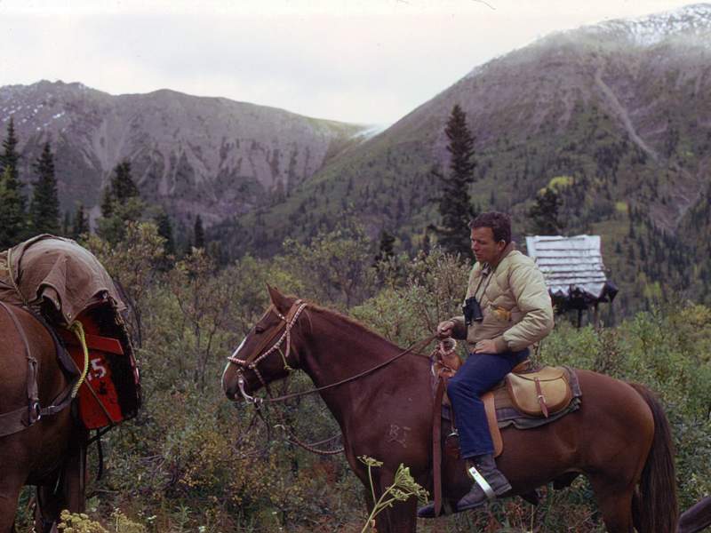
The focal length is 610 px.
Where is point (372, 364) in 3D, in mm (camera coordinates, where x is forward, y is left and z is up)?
(5008, -143, -809)

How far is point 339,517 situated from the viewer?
24.3 feet

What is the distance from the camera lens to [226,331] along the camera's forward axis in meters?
14.6

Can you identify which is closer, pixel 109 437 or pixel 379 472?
pixel 379 472

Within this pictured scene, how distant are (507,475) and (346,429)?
130cm

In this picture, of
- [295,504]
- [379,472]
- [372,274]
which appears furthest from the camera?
[372,274]

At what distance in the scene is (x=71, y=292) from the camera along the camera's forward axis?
4.18 meters

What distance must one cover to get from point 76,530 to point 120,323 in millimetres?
2257

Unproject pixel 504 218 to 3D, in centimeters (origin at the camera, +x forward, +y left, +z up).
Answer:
(484, -119, 39)

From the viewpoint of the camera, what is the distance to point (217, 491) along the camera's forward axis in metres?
7.58

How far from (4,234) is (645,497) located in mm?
38748

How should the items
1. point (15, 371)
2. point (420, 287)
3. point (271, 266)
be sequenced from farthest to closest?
point (271, 266), point (420, 287), point (15, 371)

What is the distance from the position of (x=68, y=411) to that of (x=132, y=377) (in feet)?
1.85

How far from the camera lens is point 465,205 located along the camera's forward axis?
36750mm

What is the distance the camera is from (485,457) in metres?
4.53

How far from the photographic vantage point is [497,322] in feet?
15.8

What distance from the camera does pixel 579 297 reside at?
24766mm

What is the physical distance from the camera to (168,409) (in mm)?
8594

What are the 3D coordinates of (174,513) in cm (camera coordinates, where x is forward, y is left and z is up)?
(650, 193, -265)

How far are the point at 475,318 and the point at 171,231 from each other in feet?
202

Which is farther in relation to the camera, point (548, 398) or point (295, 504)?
point (295, 504)

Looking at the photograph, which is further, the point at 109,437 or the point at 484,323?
the point at 109,437

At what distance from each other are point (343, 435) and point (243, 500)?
3.21 metres
